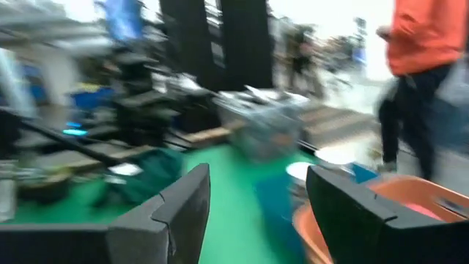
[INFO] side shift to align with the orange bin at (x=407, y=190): 9 in to the right
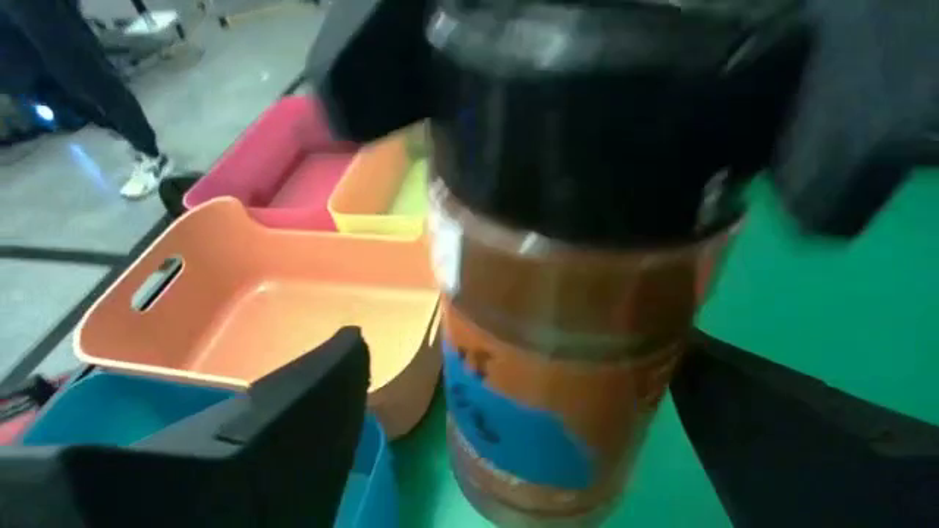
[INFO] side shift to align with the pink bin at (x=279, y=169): 8 in to the left
